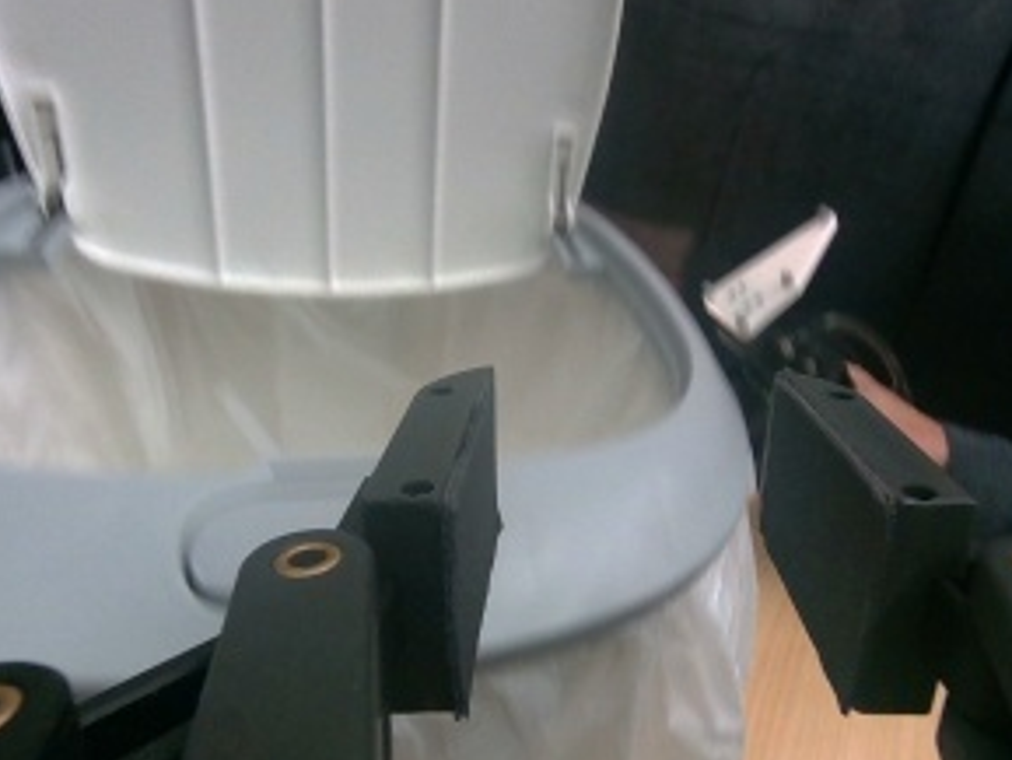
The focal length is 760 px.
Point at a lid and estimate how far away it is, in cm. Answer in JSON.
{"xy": [288, 138], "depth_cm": 22.2}
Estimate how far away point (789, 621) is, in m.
0.447
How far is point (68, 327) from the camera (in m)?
0.223
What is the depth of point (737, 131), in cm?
128.1
